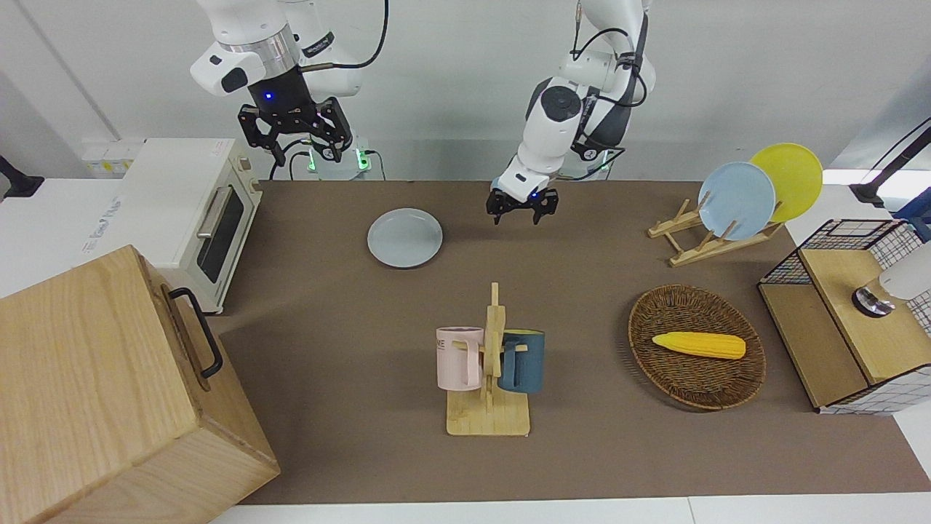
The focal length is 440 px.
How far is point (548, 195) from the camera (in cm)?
96.3
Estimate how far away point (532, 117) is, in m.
0.765
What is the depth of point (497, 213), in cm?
98.6
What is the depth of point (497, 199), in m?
0.941
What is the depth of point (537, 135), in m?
0.771
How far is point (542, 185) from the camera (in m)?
0.863
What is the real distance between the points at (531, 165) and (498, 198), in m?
0.131
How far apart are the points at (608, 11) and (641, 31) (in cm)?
7.1
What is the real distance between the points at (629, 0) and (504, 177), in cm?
38.2
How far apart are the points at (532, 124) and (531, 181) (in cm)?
11.2
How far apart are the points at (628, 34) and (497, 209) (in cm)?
41.4
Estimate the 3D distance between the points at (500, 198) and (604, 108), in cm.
27.0
